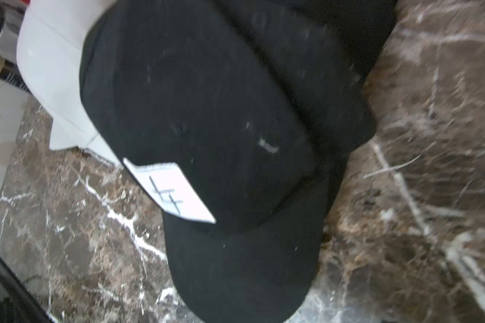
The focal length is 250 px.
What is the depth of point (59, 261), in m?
0.360
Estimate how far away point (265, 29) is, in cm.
10.6
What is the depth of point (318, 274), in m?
0.180
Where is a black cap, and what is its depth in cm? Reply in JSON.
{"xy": [220, 84], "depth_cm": 11.0}
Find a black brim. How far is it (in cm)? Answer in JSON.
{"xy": [242, 277], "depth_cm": 19.1}
